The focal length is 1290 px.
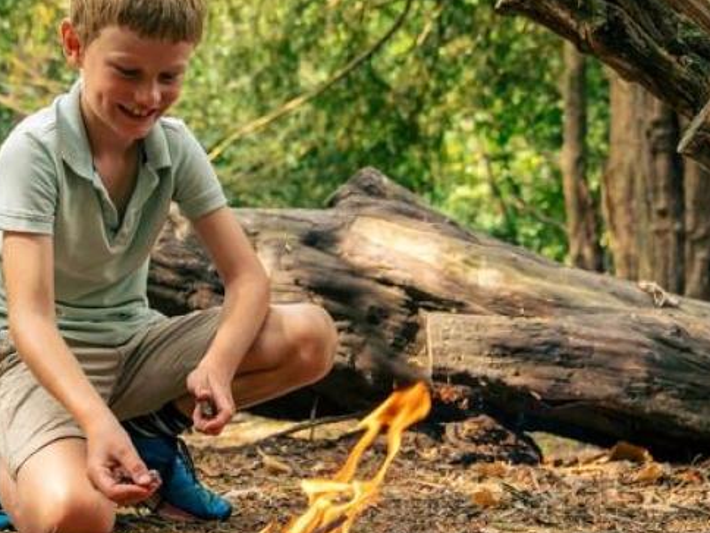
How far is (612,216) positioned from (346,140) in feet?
6.69

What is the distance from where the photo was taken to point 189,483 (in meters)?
3.60

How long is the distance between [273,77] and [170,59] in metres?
5.37

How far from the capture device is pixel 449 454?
15.1ft

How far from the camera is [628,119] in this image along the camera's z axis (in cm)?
698

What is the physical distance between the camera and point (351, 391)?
4854mm

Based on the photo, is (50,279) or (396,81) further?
(396,81)

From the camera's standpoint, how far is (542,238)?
15.8 metres

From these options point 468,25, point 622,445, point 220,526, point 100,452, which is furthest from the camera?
point 468,25

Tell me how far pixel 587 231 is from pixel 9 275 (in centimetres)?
619

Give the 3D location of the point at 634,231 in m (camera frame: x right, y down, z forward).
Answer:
(1.56, -0.20, 7.23)

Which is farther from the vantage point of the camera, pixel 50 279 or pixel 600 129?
pixel 600 129

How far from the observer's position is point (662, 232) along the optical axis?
6.66 m

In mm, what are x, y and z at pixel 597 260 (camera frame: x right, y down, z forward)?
(1693, -41, 9024)

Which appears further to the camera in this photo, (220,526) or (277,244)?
(277,244)

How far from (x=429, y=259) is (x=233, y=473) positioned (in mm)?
1058

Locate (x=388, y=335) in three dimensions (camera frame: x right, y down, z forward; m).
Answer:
(0.12, 0.25, 4.74)

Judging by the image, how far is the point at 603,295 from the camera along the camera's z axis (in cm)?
473

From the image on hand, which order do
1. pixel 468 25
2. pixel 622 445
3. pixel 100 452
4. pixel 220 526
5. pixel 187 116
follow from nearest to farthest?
pixel 100 452 < pixel 220 526 < pixel 622 445 < pixel 468 25 < pixel 187 116

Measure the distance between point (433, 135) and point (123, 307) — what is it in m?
5.64

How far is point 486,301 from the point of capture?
465 cm

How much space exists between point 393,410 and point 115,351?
96 cm

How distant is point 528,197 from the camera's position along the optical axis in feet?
54.7
